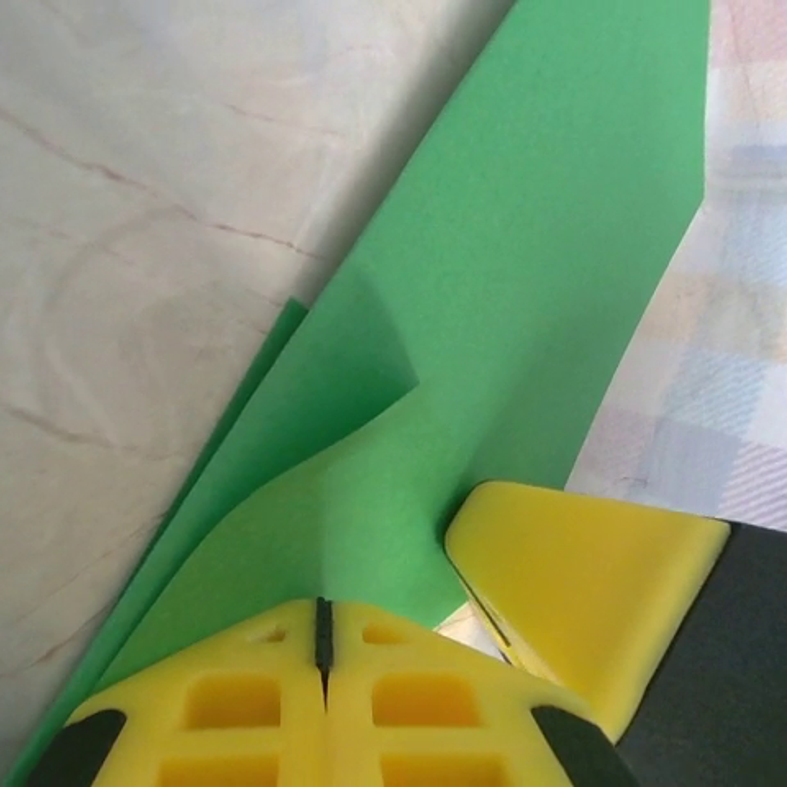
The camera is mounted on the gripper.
gripper advance to level with the green paper at pixel (504, 271) (m):
0.038
in-hand camera vertical offset from the gripper's centerline to the green paper at pixel (504, 271) (m):
up by 0.044
left/right shift for the green paper at pixel (504, 271) (m):
right by 0.030
